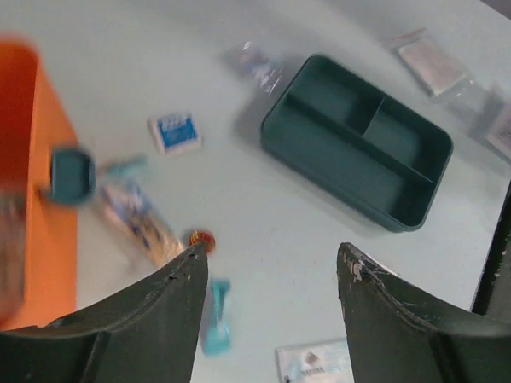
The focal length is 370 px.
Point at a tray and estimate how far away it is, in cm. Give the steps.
Location: (343, 134)
Edge pixels: (282, 95), (434, 192)
Apparent span = √((434 - 282)² + (192 - 95)²) = 180 px
Actual span ≈ 21.6 cm
Distance = focal length × actual span / apparent span = 370 × 21.6 / 180 = 44.4 cm
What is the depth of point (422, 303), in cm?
8.4
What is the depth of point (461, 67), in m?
0.546
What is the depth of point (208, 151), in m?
0.413
